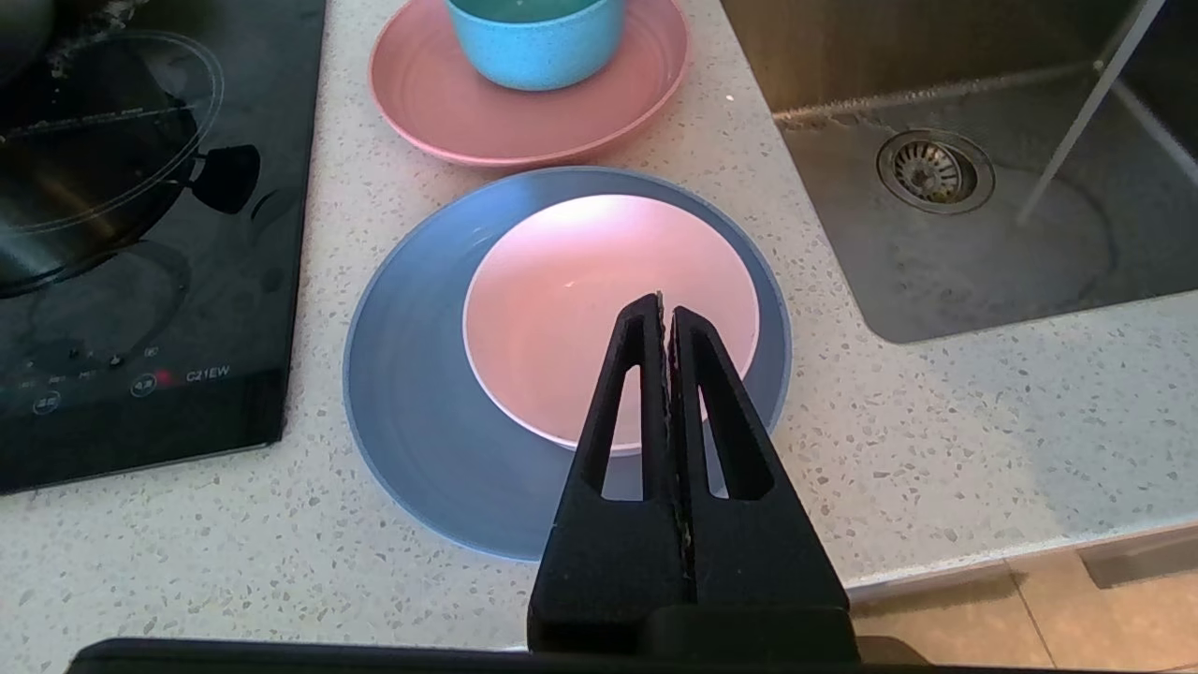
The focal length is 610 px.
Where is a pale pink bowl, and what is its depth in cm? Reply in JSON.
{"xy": [613, 246], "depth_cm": 28.1}
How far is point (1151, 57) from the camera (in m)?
0.603
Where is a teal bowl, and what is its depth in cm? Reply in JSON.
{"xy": [538, 43], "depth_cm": 33.4}
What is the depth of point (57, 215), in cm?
34.6
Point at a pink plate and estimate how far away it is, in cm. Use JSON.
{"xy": [475, 123], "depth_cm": 36.6}
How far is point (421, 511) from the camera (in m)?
0.237
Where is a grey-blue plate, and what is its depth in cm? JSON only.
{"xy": [463, 466], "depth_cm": 25.9}
